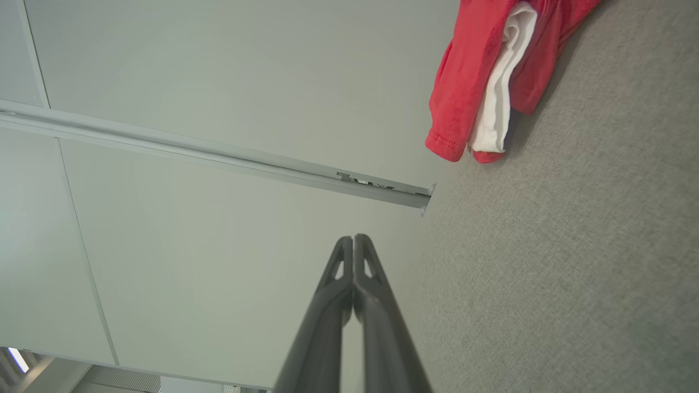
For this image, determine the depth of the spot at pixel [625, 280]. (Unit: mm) About 125 mm
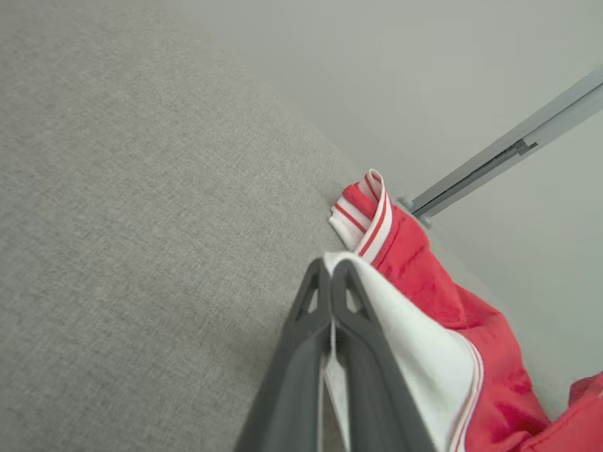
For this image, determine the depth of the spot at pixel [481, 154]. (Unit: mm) About 648 mm
